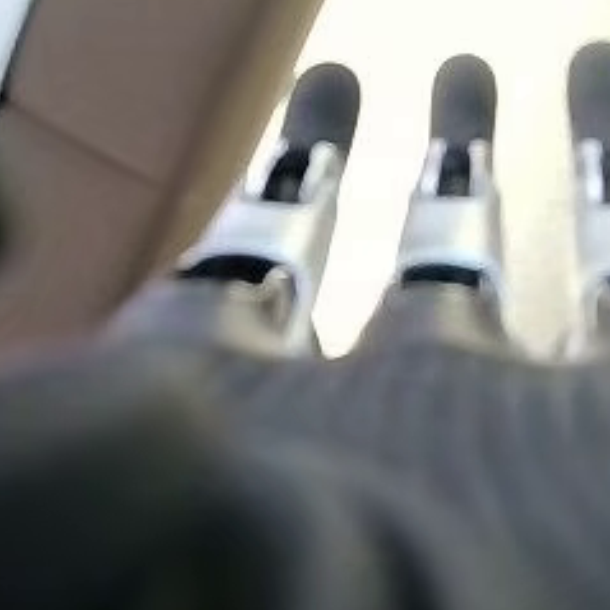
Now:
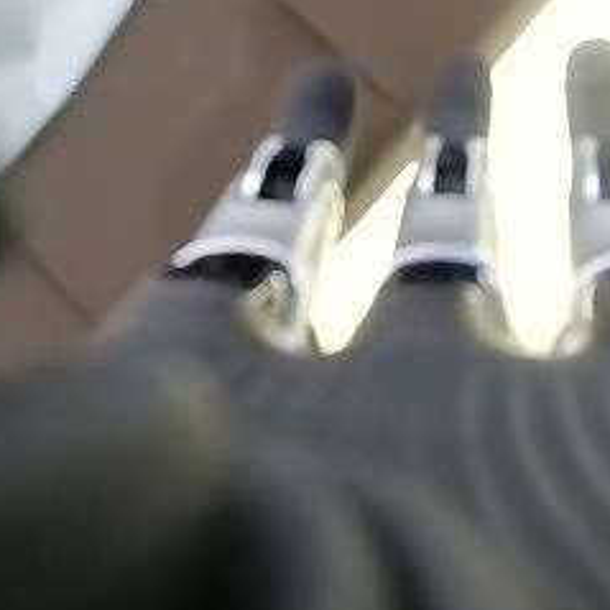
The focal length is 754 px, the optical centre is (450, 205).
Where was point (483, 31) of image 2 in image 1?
[203, 157]
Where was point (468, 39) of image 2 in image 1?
[194, 165]
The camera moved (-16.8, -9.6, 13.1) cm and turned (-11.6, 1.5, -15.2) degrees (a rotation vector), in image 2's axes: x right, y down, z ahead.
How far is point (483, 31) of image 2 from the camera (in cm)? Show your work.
Same point in image 1: (203, 157)
Lens distortion: small
Corrected for the turn = (203, 157) rotated by (11.6, -1.5, 15.2) degrees = (213, -70)
Parallax in x = 213 − 483 = -270 px
Pixels from centre = 213 − 450 = -237 px
Depth = (focal length × move right − pixels from centre × move ahead) ÷ parallax = (754 × (-16.8) − (-237) × 13.1) ÷ (-270) = (-12667.2 − (-3104.7)) ÷ (-270) = -9562.5 ÷ (-270) = 35.4 cm
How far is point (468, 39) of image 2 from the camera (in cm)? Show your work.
Same point in image 1: (194, 165)
Lens distortion: small
Corrected for the turn = (194, 165) rotated by (11.6, -1.5, 15.2) degrees = (202, -64)
Parallax in x = 202 − 468 = -266 px
Pixels from centre = 202 − 450 = -248 px
Depth = (focal length × move right − pixels from centre × move ahead) ÷ parallax = (754 × (-16.8) − (-248) × 13.1) ÷ (-266) = (-12667.2 − (-3248.8)) ÷ (-266) = -9418.4 ÷ (-266) = 35.4 cm
